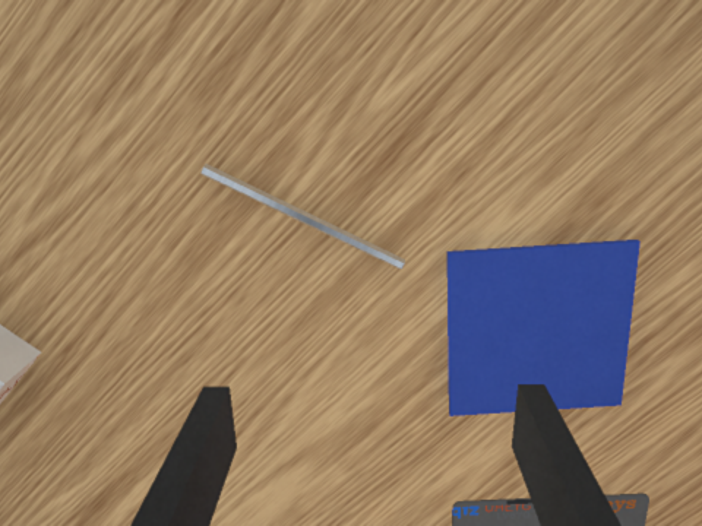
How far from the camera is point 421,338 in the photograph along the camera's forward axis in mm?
201

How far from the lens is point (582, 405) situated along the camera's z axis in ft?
0.678

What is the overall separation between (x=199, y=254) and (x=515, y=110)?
12.1 centimetres

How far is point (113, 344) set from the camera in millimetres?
203

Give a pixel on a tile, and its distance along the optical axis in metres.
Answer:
(540, 323), 0.195 metres

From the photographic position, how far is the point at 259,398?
0.690ft

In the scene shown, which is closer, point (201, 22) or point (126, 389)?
point (201, 22)

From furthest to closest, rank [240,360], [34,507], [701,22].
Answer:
[34,507]
[240,360]
[701,22]

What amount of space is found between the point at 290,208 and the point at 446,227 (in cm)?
5.6

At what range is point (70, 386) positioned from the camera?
0.687 ft

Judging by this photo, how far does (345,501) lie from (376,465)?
23 millimetres

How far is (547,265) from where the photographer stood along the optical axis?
187 millimetres

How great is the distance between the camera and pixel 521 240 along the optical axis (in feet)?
0.614

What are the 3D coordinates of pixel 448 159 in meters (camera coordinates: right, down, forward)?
(0.033, -0.035, 0.178)

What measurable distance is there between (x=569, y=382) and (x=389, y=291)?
0.265 feet

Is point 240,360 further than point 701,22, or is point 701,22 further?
point 240,360

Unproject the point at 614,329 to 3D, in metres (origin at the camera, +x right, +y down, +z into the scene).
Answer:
(0.100, 0.025, 0.195)

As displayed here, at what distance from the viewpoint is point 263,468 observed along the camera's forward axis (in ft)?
0.727
